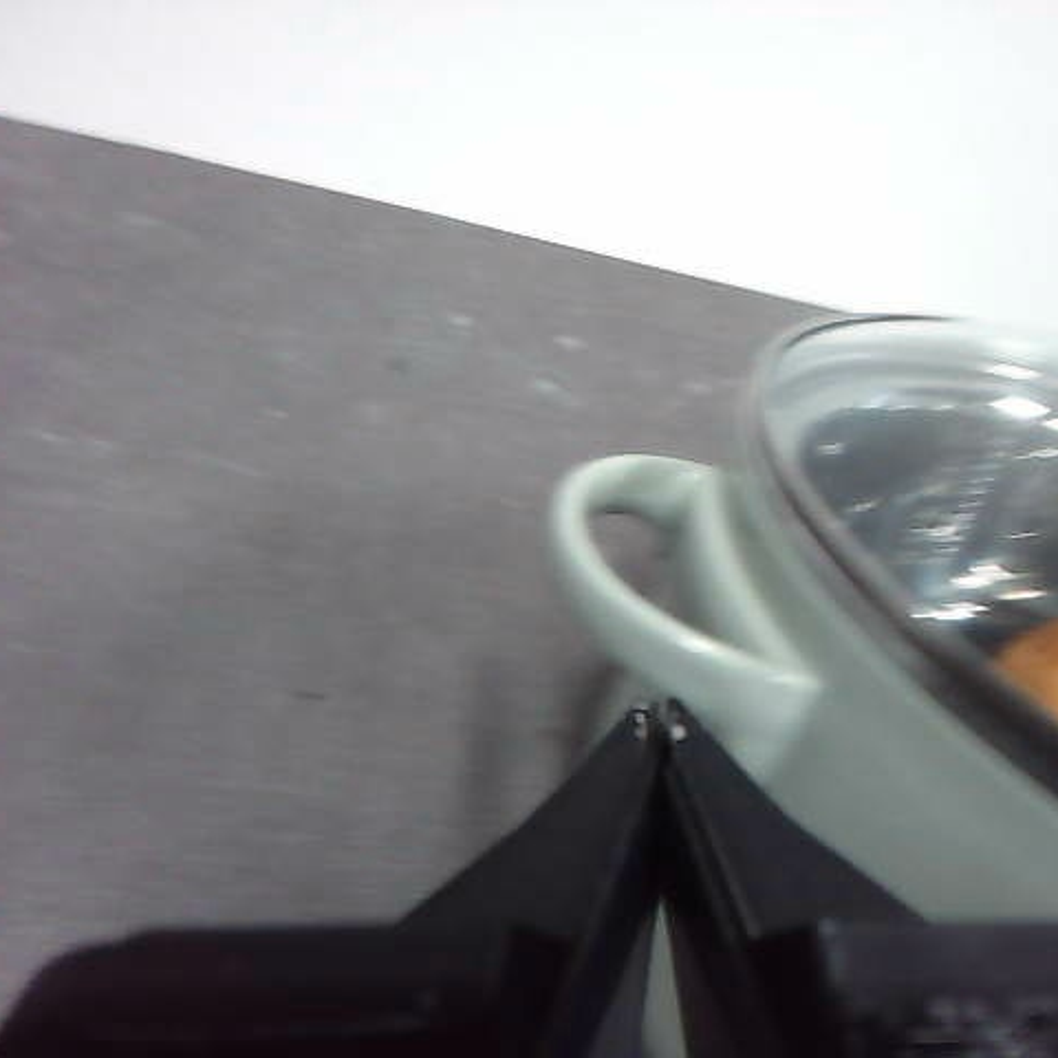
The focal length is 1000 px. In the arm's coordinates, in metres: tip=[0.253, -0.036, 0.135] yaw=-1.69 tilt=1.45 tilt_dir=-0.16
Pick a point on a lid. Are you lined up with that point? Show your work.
Lid: at (1006, 483)
Where the gripper would land if lowered straight down: below the picture
Offset right in the picture ~ 0.115 m
Offset up in the picture ~ 0.172 m
Picture right, in the arm's axes = (cos(yaw), sin(yaw)) = (cos(-1.69), sin(-1.69)) = (-0.119, -0.993)
Picture up, in the arm's axes = (-sin(yaw), cos(yaw)) = (0.993, -0.119)
Move = offset right * picture right + offset up * picture up = 0.115 * (-0.119, -0.993) + 0.172 * (0.993, -0.119) = (0.157, -0.135) m
New position = tip + move = (0.253, -0.036) + (0.157, -0.135) = (0.410, -0.171) m
Distance to move = sqrt(0.157**2 + (-0.135)**2) = 0.207 m
Lined up (within 0.02 m)? 0.207 >= 0.02, so no
